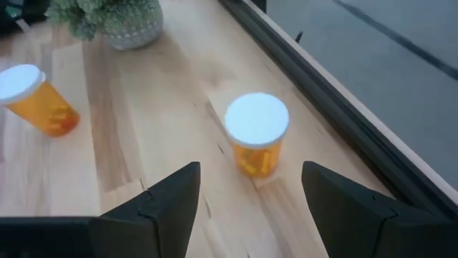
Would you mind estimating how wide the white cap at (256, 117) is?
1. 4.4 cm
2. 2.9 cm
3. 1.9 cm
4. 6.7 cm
1
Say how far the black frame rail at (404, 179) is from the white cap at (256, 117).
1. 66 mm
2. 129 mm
2
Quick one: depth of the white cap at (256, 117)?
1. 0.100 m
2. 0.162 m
2
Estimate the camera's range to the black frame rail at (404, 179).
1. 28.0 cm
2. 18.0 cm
2
